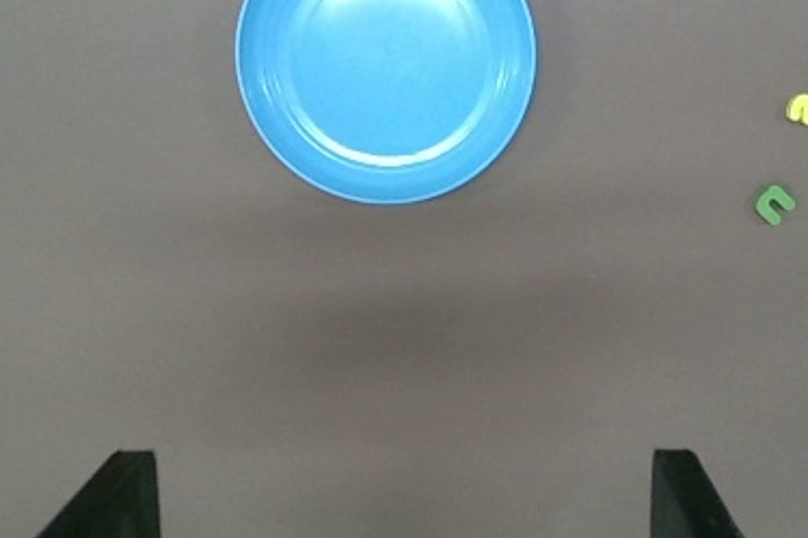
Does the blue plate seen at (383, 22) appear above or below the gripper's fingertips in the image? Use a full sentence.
The blue plate seen at (383, 22) appears above the gripper's fingertips in the image.
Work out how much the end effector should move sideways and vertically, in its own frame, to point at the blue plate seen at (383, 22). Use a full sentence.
To line the gripper up with the blue plate seen at (383, 22) in its own frame, it should move 0.042 meters left and 0.114 meters up.
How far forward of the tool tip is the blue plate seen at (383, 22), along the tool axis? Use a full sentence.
Projected onto the approach axis, the distance from the fingertips to the blue plate seen at (383, 22) comes to 0.412 meters.
